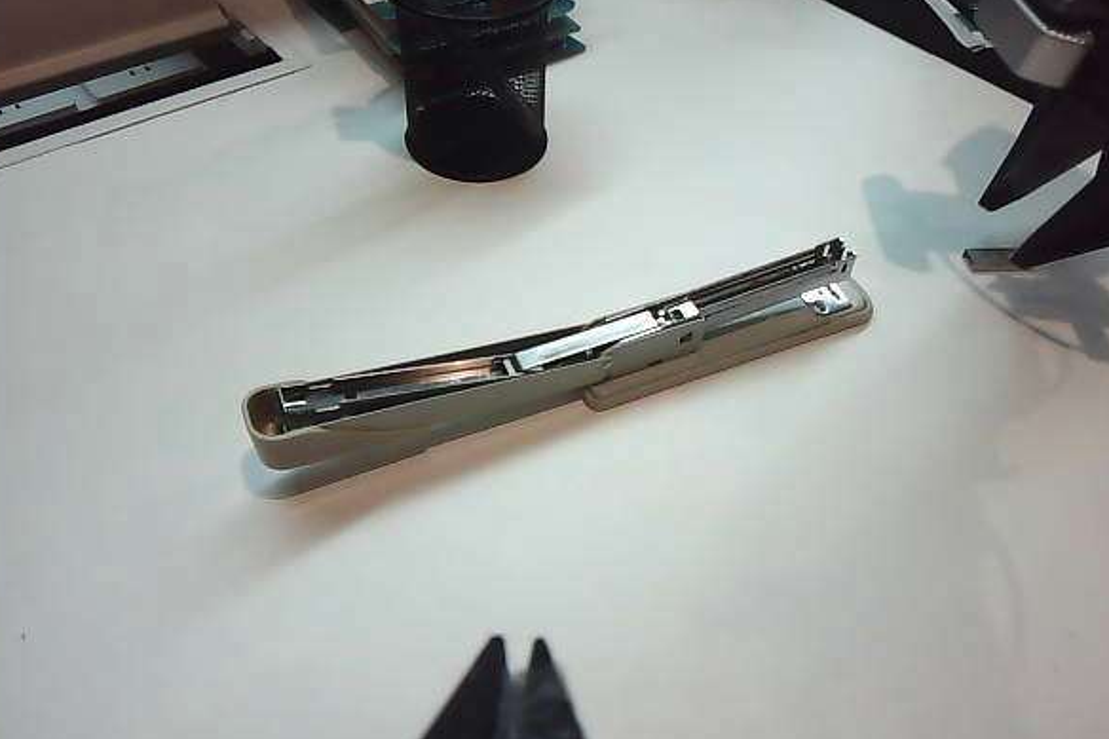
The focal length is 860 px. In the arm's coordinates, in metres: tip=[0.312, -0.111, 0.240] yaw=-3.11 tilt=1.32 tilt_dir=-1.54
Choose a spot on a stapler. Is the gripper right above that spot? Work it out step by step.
Stapler: at (399, 409)
Going straight down, the gripper lands: below the picture
Offset right in the picture ≈ -0.071 m
Offset up in the picture ≈ 0.177 m
Picture right, in the arm's axes = (cos(yaw), sin(yaw)) = (cos(-3.11), sin(-3.11)) = (-1.000, -0.032)
Picture up, in the arm's axes = (-sin(yaw), cos(yaw)) = (0.032, -1.000)
Move = offset right × picture right + offset up × picture up = -0.071 × (-1.000, -0.032) + 0.177 × (0.032, -1.000) = (0.077, -0.175) m
New position = tip + move = (0.312, -0.111) + (0.077, -0.175) = (0.389, -0.286) m
Distance to move = √(0.077² + (-0.175)²) = 0.191 m
Lined up (within 0.02 m)? 0.191 ≥ 0.02, so no
